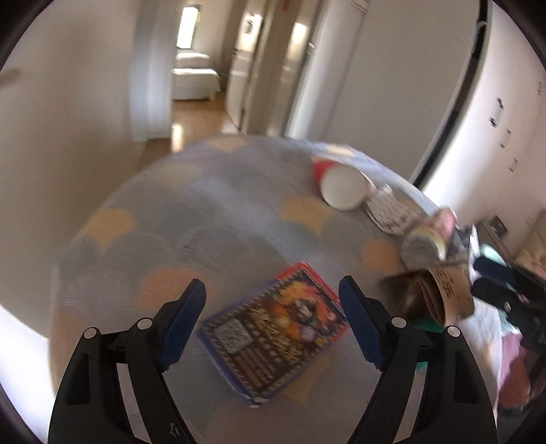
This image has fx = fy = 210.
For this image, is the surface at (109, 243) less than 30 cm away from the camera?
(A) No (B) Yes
B
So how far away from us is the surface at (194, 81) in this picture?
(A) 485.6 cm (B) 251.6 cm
B
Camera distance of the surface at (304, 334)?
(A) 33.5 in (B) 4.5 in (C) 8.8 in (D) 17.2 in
B
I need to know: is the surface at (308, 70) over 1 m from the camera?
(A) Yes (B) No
B
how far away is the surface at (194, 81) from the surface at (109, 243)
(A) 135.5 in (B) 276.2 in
A
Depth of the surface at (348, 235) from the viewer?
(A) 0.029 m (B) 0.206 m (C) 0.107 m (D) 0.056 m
B
